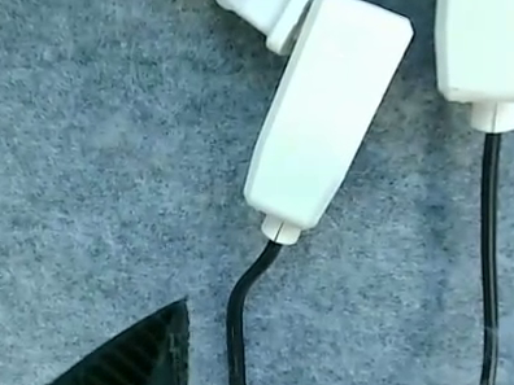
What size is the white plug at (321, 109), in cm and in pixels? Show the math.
True span ≈ 6.0 cm
Edges: (267, 235), (368, 4)
Span in pixels = √((368 − 267)² + (235 − 4)²) = 252 px
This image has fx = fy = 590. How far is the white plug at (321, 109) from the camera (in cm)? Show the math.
Distance = focal length × true span ÷ span in pixels = 590 × 6.0 ÷ 252 = 14.0 cm
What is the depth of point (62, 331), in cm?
19.9
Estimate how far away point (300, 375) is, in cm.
18.7
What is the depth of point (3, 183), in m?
0.189
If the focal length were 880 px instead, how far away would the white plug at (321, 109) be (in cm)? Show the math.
Distance = focal length × true span ÷ span in pixels = 880 × 6.0 ÷ 252 = 21.0 cm
